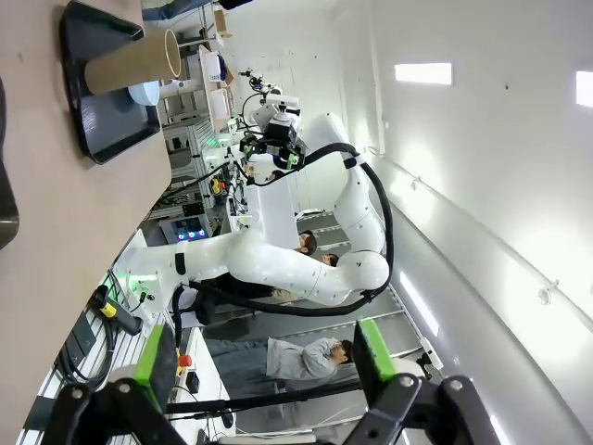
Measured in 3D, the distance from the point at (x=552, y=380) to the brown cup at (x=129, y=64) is 3.08 m.
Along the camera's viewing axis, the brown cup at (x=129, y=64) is 0.45 m out.
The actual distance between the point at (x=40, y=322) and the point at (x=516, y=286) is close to 2.96 m.
